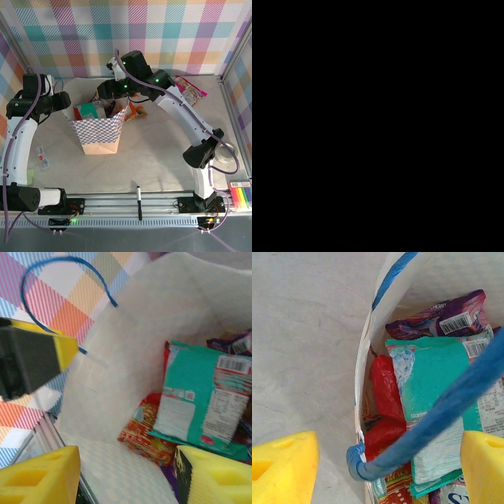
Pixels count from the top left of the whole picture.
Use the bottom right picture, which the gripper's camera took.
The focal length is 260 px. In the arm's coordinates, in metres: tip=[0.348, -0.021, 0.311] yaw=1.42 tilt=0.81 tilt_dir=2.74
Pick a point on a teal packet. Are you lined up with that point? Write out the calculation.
Teal packet: at (437, 379)
Where the gripper would land if lowered vertically: (336, 436)
Offset right in the picture ≈ 0.082 m
Offset up in the picture ≈ 0.053 m
Picture right, in the arm's axes = (cos(yaw), sin(yaw)) = (cos(1.42), sin(1.42)) = (0.150, 0.989)
Picture up, in the arm's axes = (-sin(yaw), cos(yaw)) = (-0.989, 0.150)
Move = offset right · picture right + offset up · picture up = 0.082 · (0.150, 0.989) + 0.053 · (-0.989, 0.150) = (-0.040, 0.089) m
Goal = tip + move = (0.348, -0.021) + (-0.040, 0.089) = (0.308, 0.068) m
Length of the move = √((-0.040)² + 0.089²) = 0.098 m
Lined up (within 0.02 m)? 0.098 ≥ 0.02, so no
